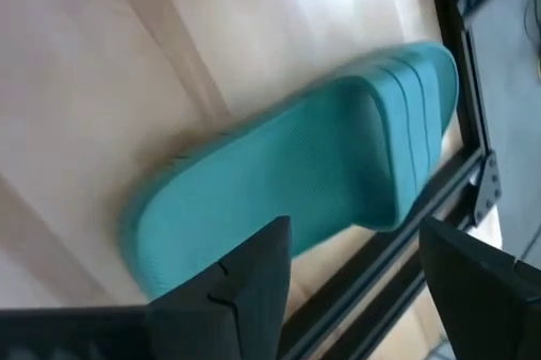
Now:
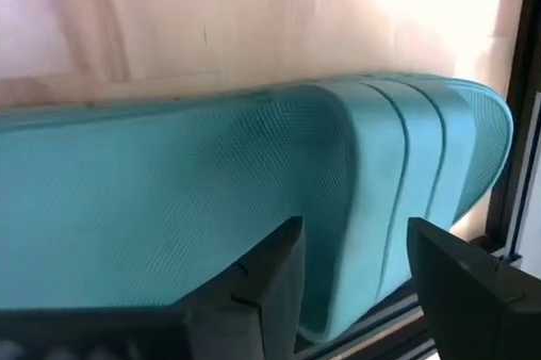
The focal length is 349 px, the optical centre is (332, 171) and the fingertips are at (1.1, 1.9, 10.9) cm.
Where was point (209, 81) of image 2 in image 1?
[268, 94]
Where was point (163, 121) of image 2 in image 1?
[267, 129]
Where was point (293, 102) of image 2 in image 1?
[333, 92]
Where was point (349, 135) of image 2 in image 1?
[377, 99]
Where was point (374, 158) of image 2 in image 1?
[392, 109]
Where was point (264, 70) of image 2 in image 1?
[296, 77]
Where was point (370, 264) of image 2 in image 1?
[407, 172]
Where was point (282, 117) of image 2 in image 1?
[328, 103]
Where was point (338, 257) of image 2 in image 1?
[393, 178]
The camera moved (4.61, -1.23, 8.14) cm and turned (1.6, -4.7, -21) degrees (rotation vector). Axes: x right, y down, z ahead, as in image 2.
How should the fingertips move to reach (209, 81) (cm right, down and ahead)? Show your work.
Same point in image 1: (268, 94)
Lens distortion: small
Corrected for the turn = (268, 94) rotated by (-1.6, 4.7, 21) degrees = (326, 92)
Disparity in x = 326 - 209 = 117 px
Pixels from centre = 326 - 332 = -6 px
Depth = (focal length · move right - pixels from centre · move ahead) / disparity = (349 · 4.61 - (-6) · 8.14) / 117 = (1608.89 - (-48.84)) / 117 = 1657.73 / 117 = 14.2 cm
Right of the camera = (x - centre x) · depth / focal length = (209 - 332) · 14.2 / 349 = -5.0 cm
Down from the camera = (y - centre y) · depth / focal length = (81 - 171) · 14.2 / 349 = -3.7 cm
Offset = (right, down, depth) - fingertips = (-5.0, -3.7, 14.2) - (1.1, 1.9, 10.9) = (-6.1, -5.6, 3.3) cm
Between the fingers? no
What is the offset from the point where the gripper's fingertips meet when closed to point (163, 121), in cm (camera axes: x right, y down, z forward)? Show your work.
Same point in image 1: (267, 129)
Lens distortion: small
Corrected for the turn = (267, 129) rotated by (-1.6, 4.7, 21) degrees = (313, 124)
Disparity in x = 313 - 163 = 150 px
Pixels from centre = 313 - 332 = -19 px
Depth = (focal length · move right - pixels from centre · move ahead) / disparity = (349 · 4.61 - (-19) · 8.14) / 150 = (1608.89 - (-154.66)) / 150 = 1763.55 / 150 = 11.8 cm
Right of the camera = (x - centre x) · depth / focal length = (163 - 332) · 11.8 / 349 = -5.7 cm
Down from the camera = (y - centre y) · depth / focal length = (121 - 171) · 11.8 / 349 = -1.7 cm
Offset = (right, down, depth) - fingertips = (-5.7, -1.7, 11.8) - (1.1, 1.9, 10.9) = (-6.8, -3.6, 0.9) cm
Between the fingers? no
